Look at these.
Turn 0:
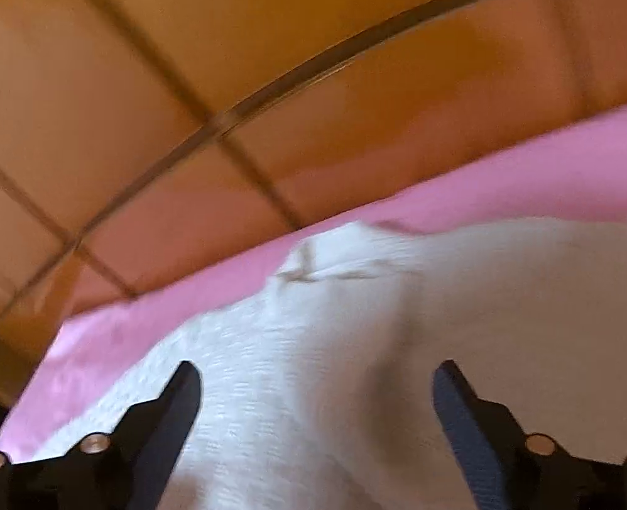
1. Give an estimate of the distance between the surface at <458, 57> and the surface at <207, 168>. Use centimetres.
33.6
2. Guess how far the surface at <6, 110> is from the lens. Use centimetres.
44.0
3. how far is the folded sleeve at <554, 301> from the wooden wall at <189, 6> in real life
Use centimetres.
42.9
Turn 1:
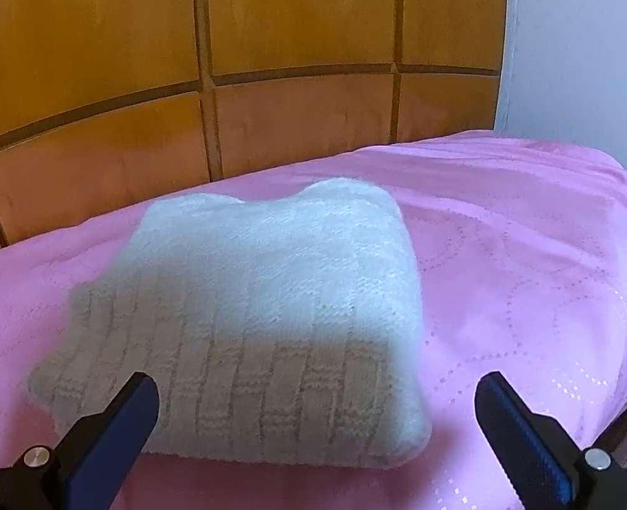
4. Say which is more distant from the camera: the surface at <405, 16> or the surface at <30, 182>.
surface at <405, 16>
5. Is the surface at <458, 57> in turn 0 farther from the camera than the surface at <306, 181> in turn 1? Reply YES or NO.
NO
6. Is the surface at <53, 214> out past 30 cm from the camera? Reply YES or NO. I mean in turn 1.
YES
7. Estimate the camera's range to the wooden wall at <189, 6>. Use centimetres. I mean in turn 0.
33.8
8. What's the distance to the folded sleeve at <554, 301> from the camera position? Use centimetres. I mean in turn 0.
21.7
